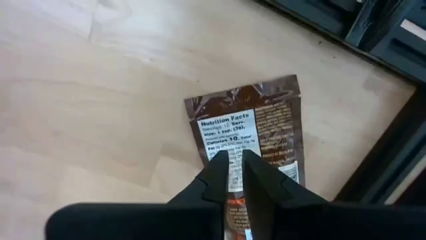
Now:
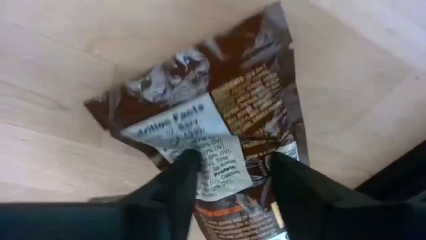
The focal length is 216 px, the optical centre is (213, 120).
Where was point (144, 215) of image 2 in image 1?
on the gripper
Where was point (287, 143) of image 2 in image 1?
moved
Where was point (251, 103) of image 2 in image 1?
moved
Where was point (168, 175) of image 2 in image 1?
on the gripper
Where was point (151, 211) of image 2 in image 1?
on the gripper
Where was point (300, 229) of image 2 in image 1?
on the gripper
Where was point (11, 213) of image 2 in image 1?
on the gripper
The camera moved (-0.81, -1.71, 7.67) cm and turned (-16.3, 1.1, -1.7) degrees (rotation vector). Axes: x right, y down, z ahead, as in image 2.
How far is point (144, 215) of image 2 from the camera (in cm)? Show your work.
Same point in image 1: it moves with the camera, so can't triangulate
Depth ~ 4.1 cm
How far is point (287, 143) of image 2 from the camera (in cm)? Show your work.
Same point in image 1: it moved, so can't triangulate
Depth ~ 9.6 cm
